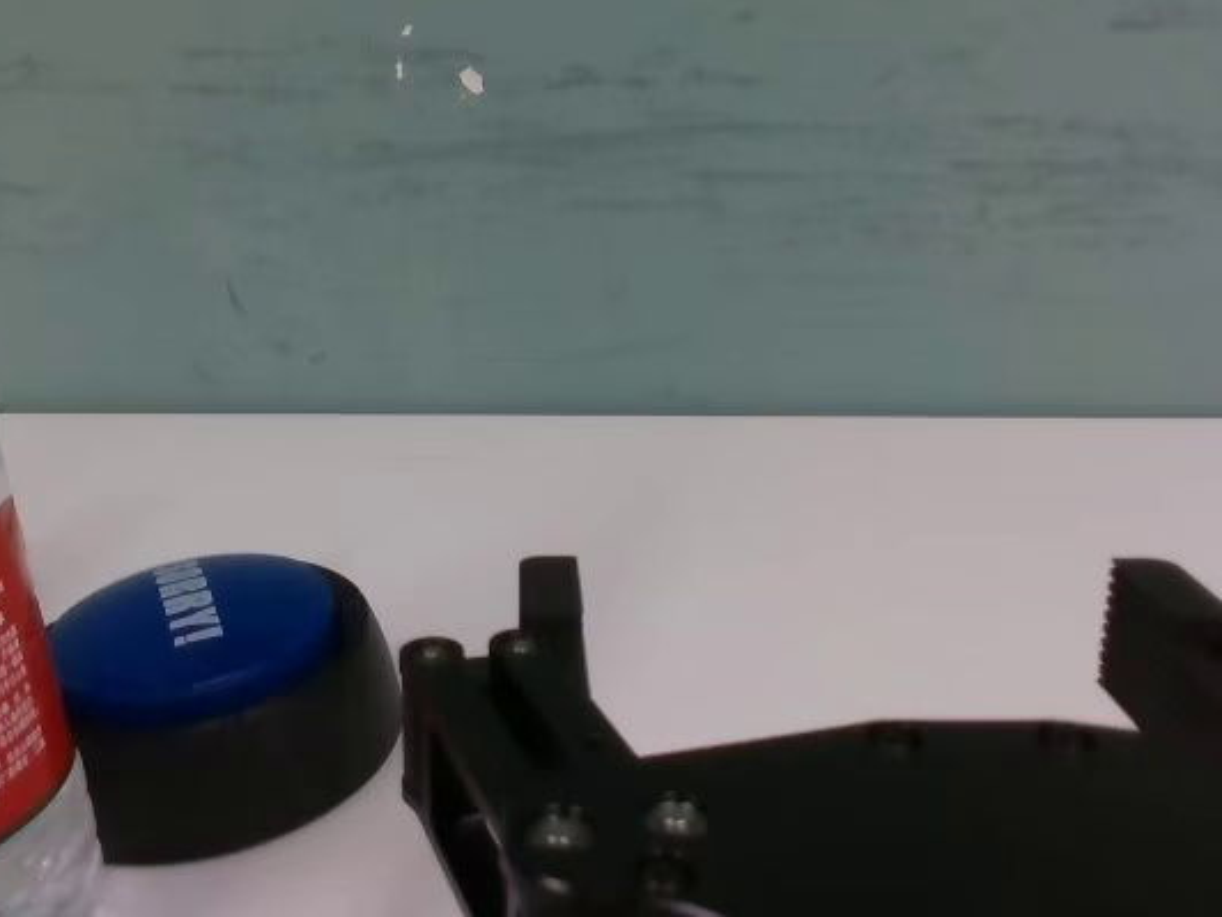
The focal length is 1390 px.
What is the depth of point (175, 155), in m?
0.524
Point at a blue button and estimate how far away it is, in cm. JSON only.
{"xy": [212, 653], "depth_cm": 29.1}
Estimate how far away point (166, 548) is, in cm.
44.0
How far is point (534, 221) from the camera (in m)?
0.495
